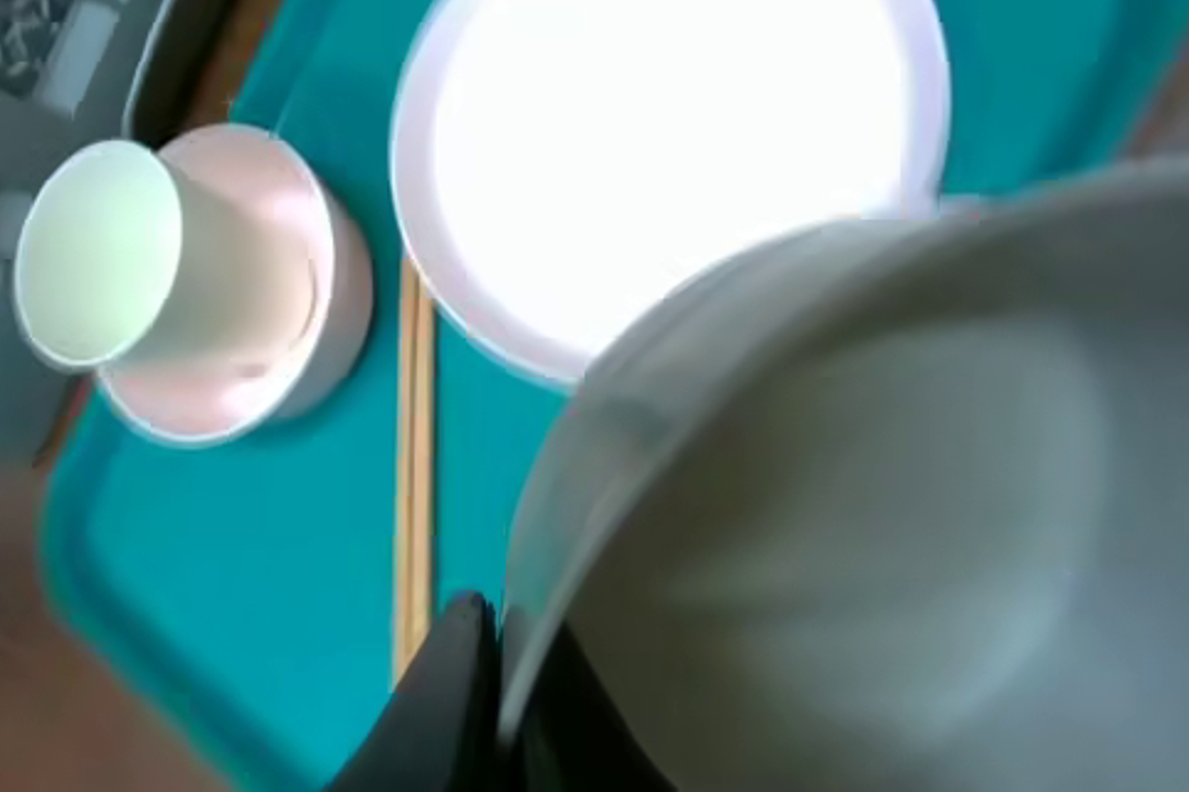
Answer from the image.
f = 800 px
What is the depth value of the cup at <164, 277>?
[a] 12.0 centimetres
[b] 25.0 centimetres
[b] 25.0 centimetres
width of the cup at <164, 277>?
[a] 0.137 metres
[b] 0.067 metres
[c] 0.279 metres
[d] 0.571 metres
[b] 0.067 metres
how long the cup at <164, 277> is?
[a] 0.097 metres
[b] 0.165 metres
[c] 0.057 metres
[a] 0.097 metres
